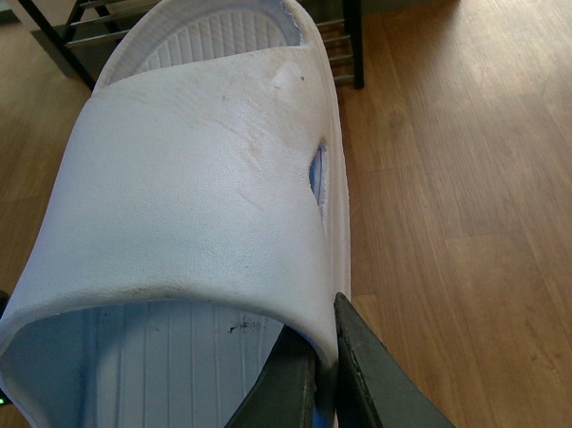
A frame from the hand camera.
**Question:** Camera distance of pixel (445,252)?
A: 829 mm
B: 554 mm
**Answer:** B

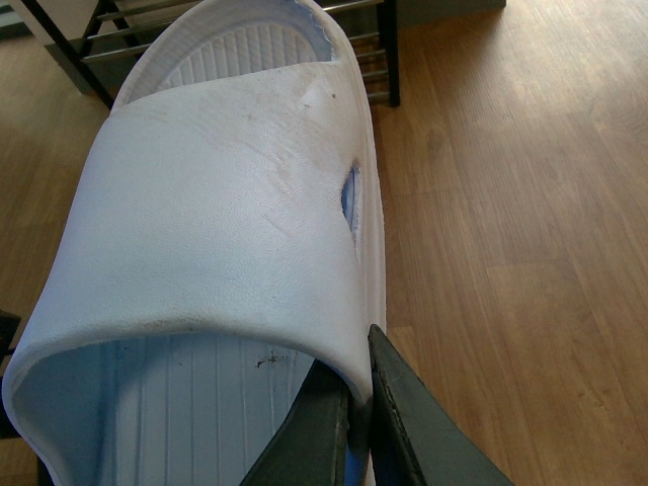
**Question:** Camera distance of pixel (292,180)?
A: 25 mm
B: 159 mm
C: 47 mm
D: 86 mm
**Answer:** D

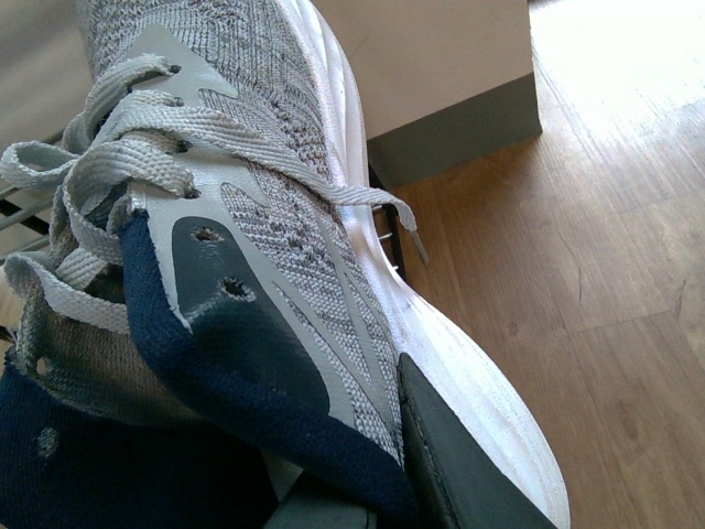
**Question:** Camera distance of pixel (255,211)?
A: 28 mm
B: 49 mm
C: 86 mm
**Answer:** C

